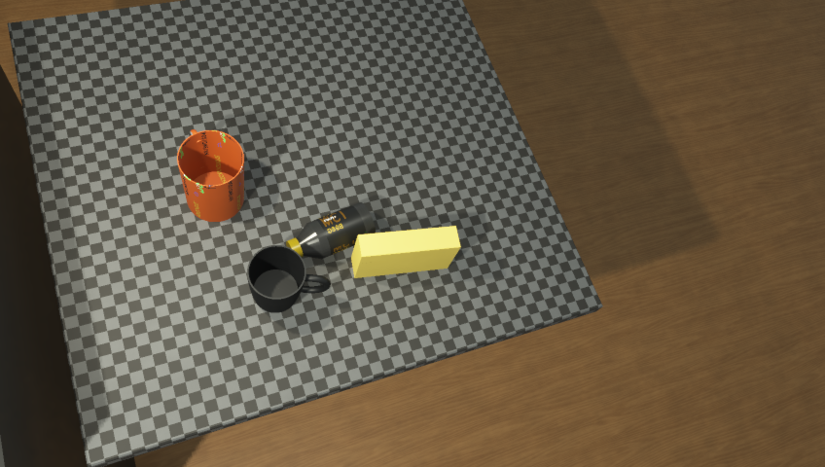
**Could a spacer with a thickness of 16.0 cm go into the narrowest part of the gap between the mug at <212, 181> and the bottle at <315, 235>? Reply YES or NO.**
NO

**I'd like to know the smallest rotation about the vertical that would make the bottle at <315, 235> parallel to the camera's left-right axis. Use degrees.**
about 29 deg

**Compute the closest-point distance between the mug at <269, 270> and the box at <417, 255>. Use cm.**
about 4.7 cm

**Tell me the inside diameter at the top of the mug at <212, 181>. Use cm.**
about 8.4 cm

